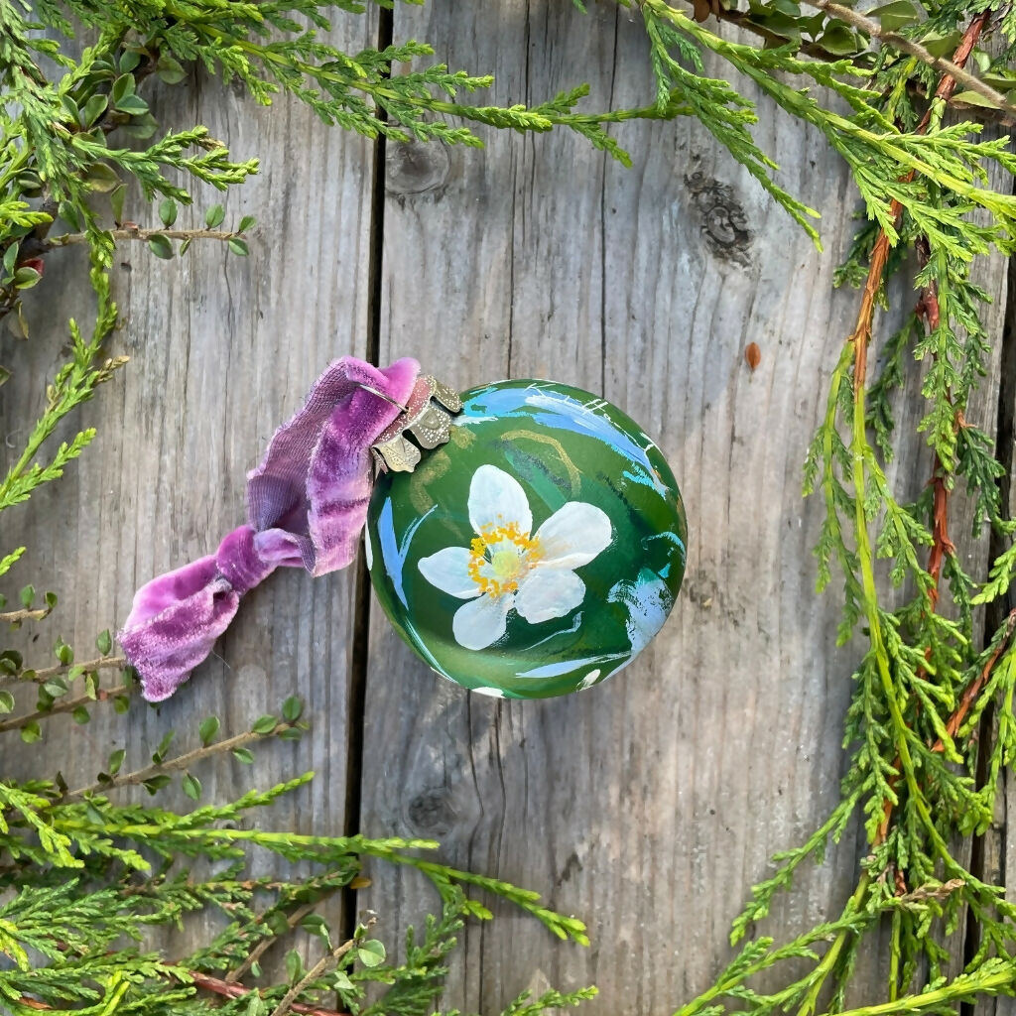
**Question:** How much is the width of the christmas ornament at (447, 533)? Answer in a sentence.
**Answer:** The physical width of the christmas ornament at (447, 533) comes out to 0.071 m.

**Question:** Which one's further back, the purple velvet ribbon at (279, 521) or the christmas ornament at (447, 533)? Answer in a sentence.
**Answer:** Of the purple velvet ribbon at (279, 521) and the christmas ornament at (447, 533), the one farther from the camera is the purple velvet ribbon.

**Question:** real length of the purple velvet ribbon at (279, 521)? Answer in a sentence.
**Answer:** In real life, the purple velvet ribbon at (279, 521) is about 0.115 m long.

